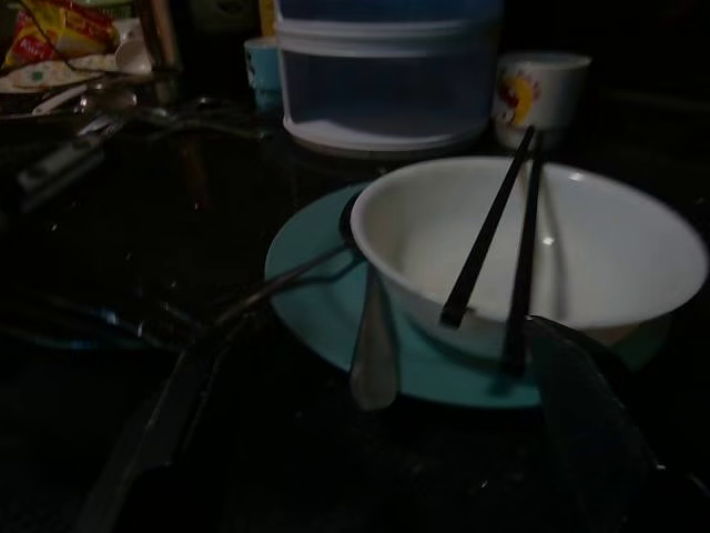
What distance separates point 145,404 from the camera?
0.07m

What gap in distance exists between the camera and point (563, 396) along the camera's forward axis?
86 mm

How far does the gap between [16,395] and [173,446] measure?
15.6 cm

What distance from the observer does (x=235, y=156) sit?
18.51 inches

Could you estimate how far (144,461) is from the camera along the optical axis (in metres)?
0.06

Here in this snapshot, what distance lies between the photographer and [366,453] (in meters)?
0.16

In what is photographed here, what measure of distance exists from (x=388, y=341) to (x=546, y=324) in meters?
0.12

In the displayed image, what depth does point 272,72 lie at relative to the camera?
1.961 ft

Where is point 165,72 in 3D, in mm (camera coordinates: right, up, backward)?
(-269, 269, -626)

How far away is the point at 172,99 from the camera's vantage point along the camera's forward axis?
617 mm

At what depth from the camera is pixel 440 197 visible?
10.81 inches

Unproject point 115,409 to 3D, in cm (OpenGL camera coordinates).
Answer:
(-9.3, -5.7, -17.1)

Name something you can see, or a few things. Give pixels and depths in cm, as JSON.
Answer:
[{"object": "spoon", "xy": [372, 344], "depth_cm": 20.2}, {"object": "bowl", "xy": [554, 245], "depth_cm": 25.9}]

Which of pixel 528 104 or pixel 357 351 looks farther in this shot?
pixel 528 104

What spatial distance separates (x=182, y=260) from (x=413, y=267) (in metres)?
0.15

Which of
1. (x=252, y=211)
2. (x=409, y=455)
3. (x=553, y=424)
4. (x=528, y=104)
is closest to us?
(x=553, y=424)

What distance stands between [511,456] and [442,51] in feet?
1.16

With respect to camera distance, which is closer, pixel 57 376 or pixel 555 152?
pixel 57 376
